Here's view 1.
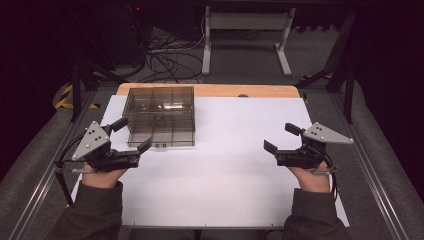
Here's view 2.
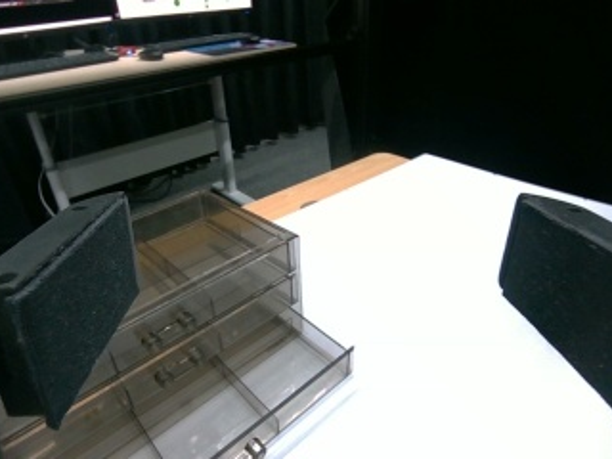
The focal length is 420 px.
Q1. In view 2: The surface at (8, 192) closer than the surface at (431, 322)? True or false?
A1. False

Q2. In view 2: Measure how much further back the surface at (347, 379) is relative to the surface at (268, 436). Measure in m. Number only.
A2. 0.05

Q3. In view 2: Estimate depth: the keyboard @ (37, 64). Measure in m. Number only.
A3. 1.28

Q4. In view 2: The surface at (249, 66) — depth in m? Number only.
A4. 1.35

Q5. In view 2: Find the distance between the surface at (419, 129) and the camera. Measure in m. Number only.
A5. 1.34

